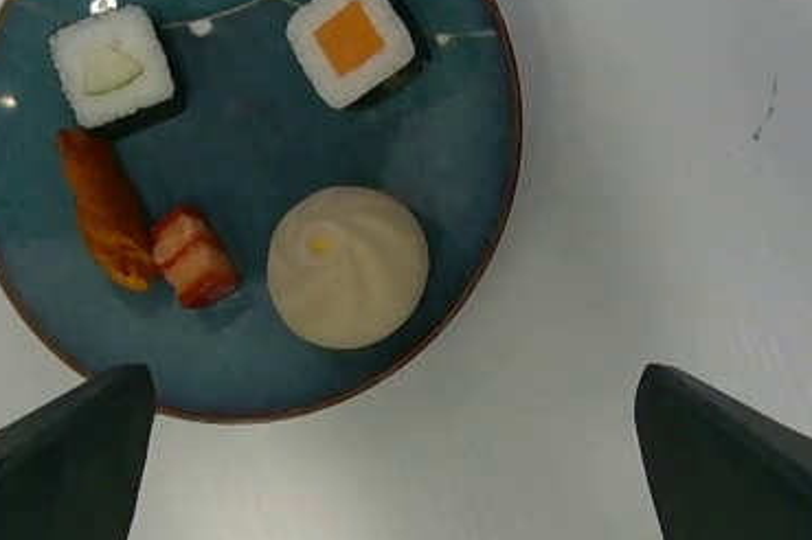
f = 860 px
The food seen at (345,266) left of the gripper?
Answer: Yes.
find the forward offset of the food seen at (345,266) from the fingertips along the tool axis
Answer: Roughly 10.7 cm.
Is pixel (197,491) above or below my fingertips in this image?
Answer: Below.
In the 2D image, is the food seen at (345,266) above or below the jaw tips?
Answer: Above.
